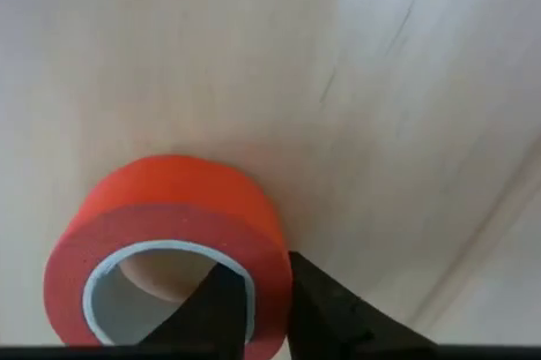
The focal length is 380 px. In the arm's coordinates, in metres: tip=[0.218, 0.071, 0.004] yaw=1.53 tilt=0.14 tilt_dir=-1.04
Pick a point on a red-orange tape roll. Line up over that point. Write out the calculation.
Red-orange tape roll: at (165, 260)
Where the gripper would land: (264, 268)
Gap right in the image ≈ -0.028 m
Gap up in the image ≈ 0.004 m
Image right, in the arm's axes = (cos(yaw), sin(yaw)) = (cos(1.53), sin(1.53)) = (0.041, 0.999)
Image up, in the arm's axes = (-sin(yaw), cos(yaw)) = (-0.999, 0.041)
Move = gap right × image right + gap up × image up = -0.028 × (0.041, 0.999) + 0.004 × (-0.999, 0.041) = (-0.005, -0.028) m
Goal = tip + move = (0.218, 0.071) + (-0.005, -0.028) = (0.213, 0.043) m
Distance to move = √((-0.005)² + (-0.028)²) = 0.028 m
Lined up already (within 0.02 m)? 0.028 ≥ 0.02, so no
